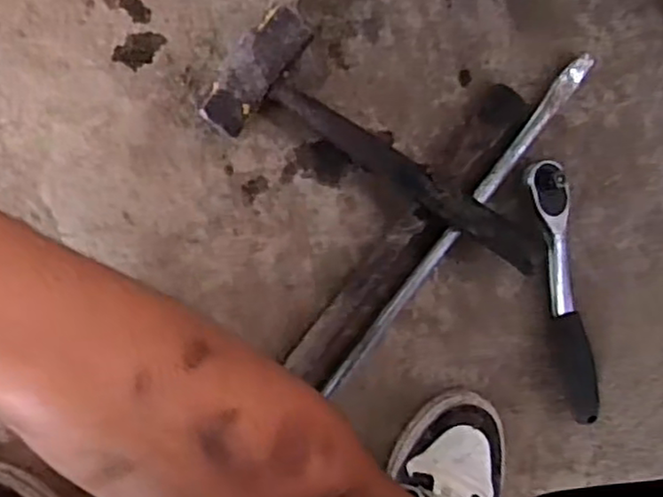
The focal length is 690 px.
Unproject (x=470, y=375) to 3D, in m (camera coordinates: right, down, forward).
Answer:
(0.134, 0.123, 0.651)

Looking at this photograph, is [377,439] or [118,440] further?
[377,439]

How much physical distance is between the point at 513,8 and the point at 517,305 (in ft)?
0.89

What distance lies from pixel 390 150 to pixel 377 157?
1.3 cm

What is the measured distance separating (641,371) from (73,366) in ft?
1.89

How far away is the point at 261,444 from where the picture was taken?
27.4 centimetres

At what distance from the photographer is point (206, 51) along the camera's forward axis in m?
0.61

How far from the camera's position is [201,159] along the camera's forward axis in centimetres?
61.2

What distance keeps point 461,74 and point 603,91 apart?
0.14 metres

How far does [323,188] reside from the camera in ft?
2.05

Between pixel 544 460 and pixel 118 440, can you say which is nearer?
pixel 118 440

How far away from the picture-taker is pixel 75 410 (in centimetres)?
24.6

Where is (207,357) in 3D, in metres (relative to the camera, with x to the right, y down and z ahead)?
(-0.050, 0.044, 0.276)

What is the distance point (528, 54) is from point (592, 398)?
1.073 feet

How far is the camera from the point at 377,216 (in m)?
0.62

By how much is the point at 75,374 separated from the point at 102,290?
3.1 cm

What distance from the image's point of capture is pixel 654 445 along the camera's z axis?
0.67 metres

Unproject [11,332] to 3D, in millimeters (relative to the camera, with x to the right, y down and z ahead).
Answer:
(-104, 28, 229)

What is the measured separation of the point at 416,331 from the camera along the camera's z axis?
0.65 meters

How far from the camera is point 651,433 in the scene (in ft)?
2.19
